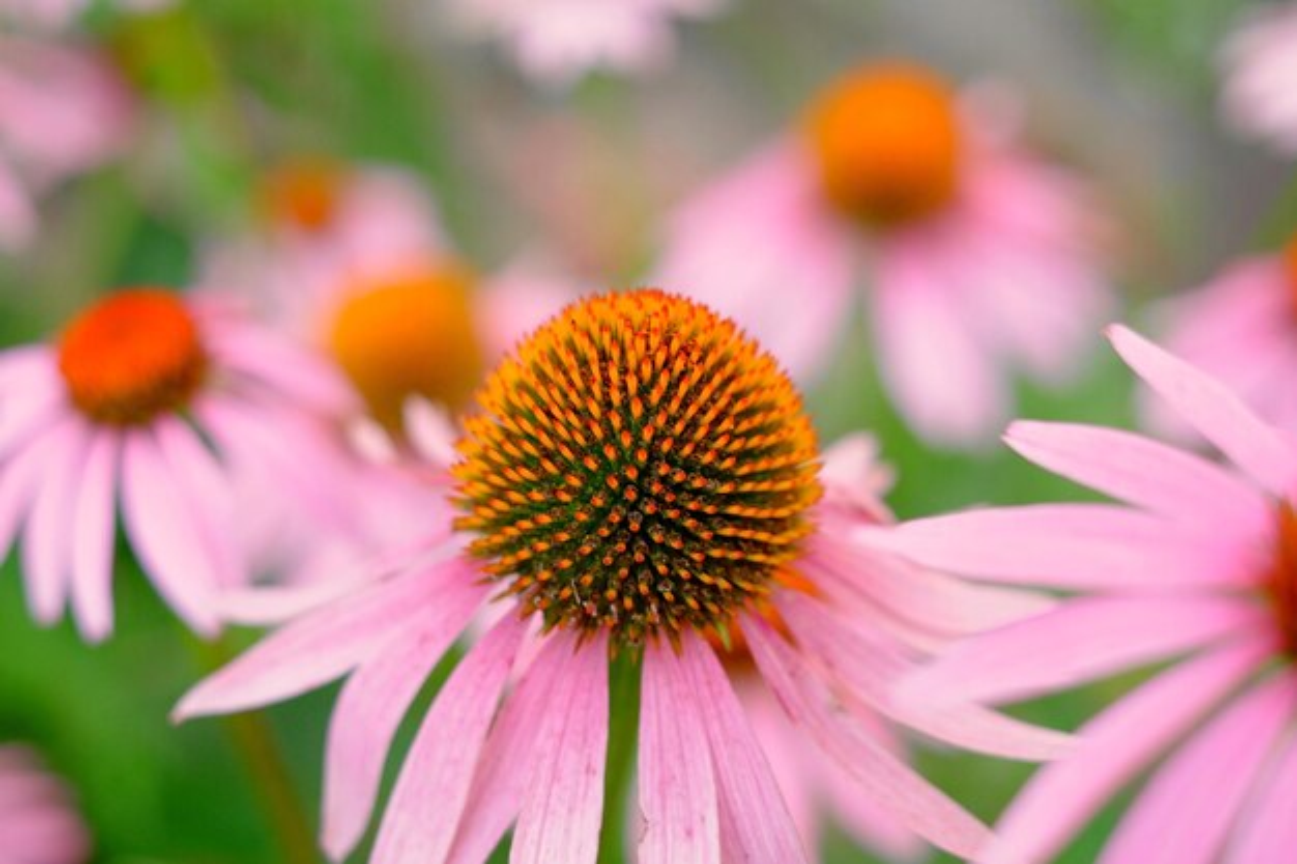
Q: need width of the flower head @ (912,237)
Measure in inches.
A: 3.3in
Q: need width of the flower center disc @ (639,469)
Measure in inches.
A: 1.3in
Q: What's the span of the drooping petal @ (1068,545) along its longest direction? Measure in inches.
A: 1.3in
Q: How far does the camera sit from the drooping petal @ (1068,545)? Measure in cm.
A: 20.1cm
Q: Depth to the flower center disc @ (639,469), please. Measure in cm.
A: 24.0cm
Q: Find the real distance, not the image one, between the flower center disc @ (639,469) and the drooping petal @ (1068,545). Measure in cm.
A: 5.3cm
